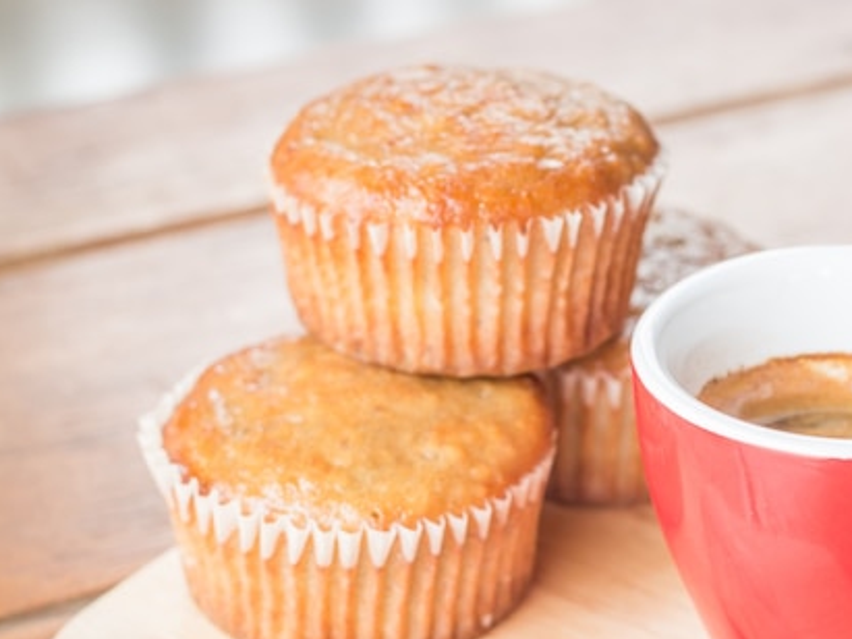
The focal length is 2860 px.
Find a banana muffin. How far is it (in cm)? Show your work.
Pixel: (351, 498)
Edges: (152, 469), (537, 523)
Apparent span = √((537 - 152)² + (523 - 469)²) = 389 px
Real span ≈ 6.2 cm
Distance = focal length × real span / apparent span = 2860 × 6.2 / 389 = 45.6 cm
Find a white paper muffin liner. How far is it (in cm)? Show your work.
Pixel: (345, 569)
Edges: (179, 548), (523, 590)
Apparent span = √((523 - 179)² + (590 - 548)²) = 347 px
Real span ≈ 5.5 cm
Distance = focal length × real span / apparent span = 2860 × 5.5 / 347 = 45.3 cm
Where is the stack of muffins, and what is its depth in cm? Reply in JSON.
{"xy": [417, 362], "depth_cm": 46.9}
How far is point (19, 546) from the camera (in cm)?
49.0
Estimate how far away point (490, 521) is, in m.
0.458
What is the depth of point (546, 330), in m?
0.477
